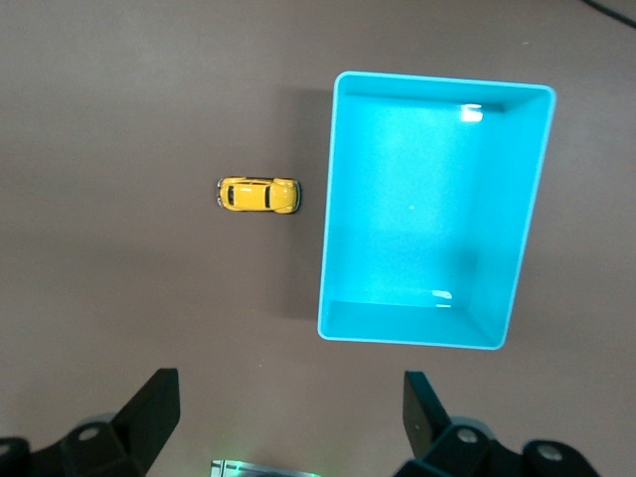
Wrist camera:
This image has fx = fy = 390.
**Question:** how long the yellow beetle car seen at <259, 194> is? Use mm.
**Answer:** 112 mm.

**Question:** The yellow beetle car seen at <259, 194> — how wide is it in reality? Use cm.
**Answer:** That'd be about 4.4 cm.

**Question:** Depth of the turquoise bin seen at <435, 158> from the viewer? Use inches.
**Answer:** Looks like 20.8 in.

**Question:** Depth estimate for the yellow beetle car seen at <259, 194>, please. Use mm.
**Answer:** Roughly 510 mm.

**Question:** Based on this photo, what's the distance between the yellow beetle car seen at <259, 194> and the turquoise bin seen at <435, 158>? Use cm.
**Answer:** Approximately 24.5 cm.

